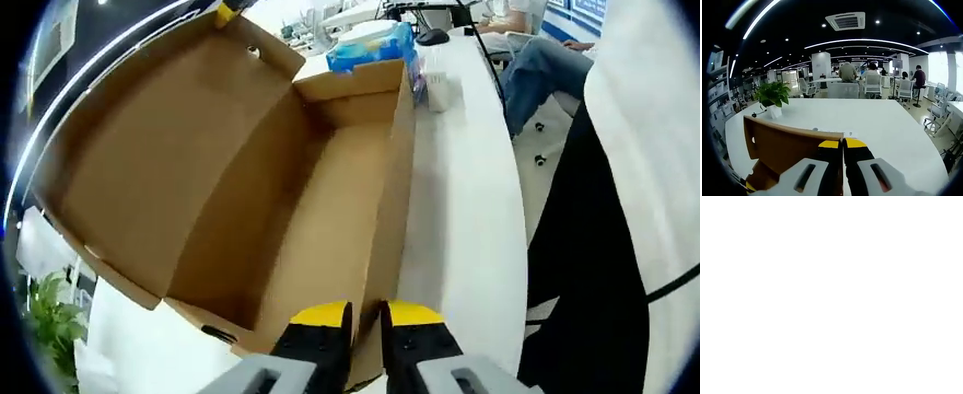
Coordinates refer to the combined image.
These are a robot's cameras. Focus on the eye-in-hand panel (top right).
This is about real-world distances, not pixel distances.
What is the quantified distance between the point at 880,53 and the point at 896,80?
4.067 meters

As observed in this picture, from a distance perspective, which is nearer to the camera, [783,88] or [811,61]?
[783,88]

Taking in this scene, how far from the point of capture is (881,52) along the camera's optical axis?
546.0cm

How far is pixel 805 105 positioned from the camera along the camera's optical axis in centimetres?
88.6

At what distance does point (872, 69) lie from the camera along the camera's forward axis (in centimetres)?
238.4

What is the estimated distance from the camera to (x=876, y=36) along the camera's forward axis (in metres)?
2.930

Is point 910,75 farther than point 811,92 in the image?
Yes

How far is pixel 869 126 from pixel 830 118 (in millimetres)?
277

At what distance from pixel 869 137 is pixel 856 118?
0.200 meters

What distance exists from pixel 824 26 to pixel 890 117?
3191 mm

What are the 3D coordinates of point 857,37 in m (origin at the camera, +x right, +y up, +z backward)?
(0.819, 2.869, -3.167)

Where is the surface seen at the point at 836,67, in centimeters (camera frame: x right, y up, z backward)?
(-23.5, 217.8, -554.1)

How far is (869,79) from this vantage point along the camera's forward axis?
7.127 feet

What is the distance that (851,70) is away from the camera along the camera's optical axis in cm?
247.1

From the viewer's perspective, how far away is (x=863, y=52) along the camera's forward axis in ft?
18.565

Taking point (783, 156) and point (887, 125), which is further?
point (887, 125)

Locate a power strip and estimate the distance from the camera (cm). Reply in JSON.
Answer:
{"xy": [850, 134], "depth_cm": 43.5}

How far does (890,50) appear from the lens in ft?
15.529

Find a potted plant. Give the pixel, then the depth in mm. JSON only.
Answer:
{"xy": [774, 95], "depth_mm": 545}
